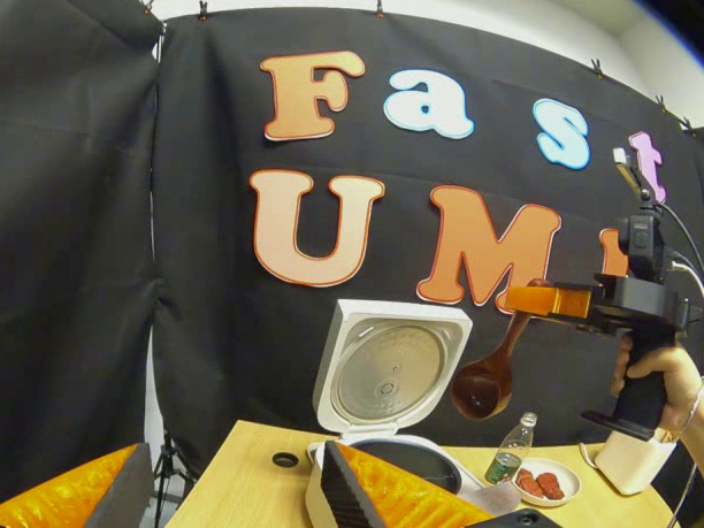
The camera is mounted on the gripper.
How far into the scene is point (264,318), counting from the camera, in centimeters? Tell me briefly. Point (264,318) sits 90.0 centimeters from the camera.
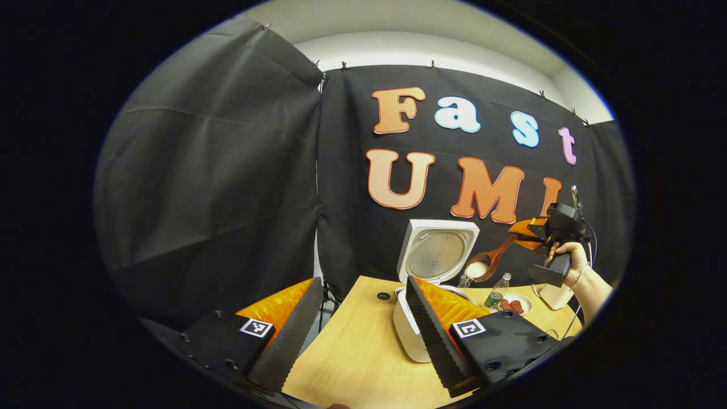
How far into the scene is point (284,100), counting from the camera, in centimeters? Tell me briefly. Point (284,100) sits 62.0 centimeters from the camera.
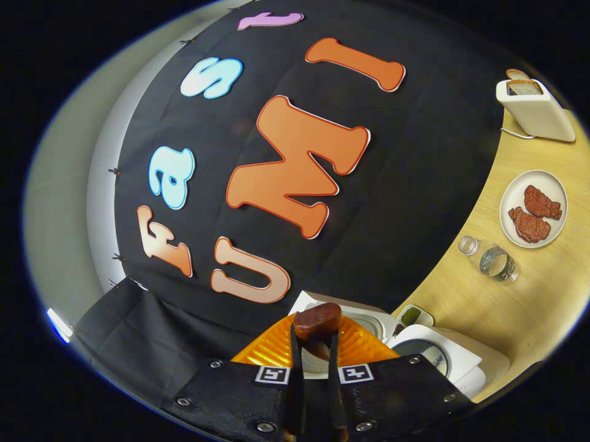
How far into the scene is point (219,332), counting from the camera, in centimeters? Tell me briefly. Point (219,332) sits 76.8 centimeters from the camera.
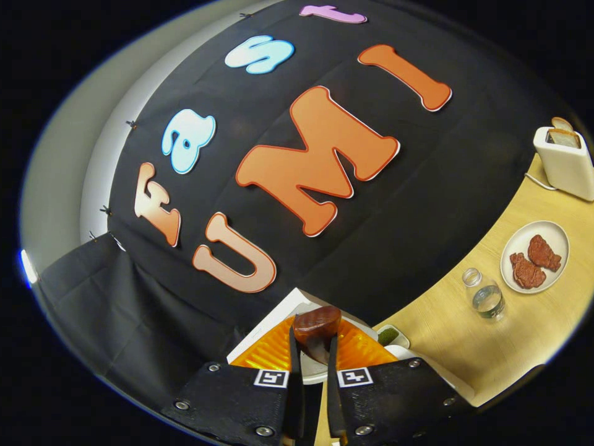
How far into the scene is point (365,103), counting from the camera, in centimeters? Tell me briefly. Point (365,103) sits 41.1 centimeters from the camera.
